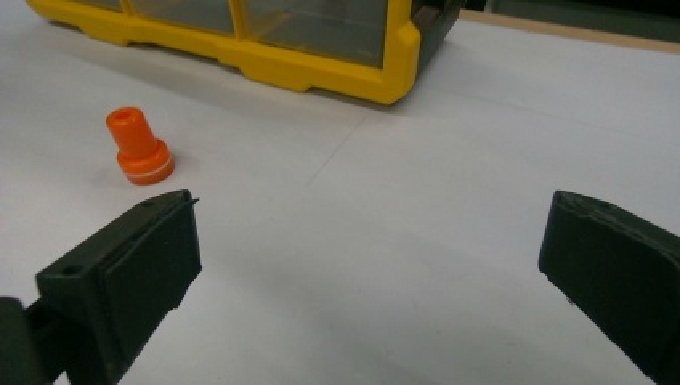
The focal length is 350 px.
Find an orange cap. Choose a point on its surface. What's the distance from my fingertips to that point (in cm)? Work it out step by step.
Where the fingertips would meet: pixel (367, 212), depth ≈ 11.2 cm
Orange cap: pixel (145, 156), depth ≈ 18.4 cm
Forward = object depth − fingertip depth = 18.4 − 11.2 = 7.2 cm
Right of the fingertips ≈ -11.2 cm
Down from the fingertips ≈ -2.5 cm
Total distance = √(forward² + right² + down²) = √(7.2² + (-11.2)² + (-2.5)²) = 13.5 cm
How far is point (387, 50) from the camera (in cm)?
20.9
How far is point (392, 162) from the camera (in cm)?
20.9
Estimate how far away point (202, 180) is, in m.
0.197
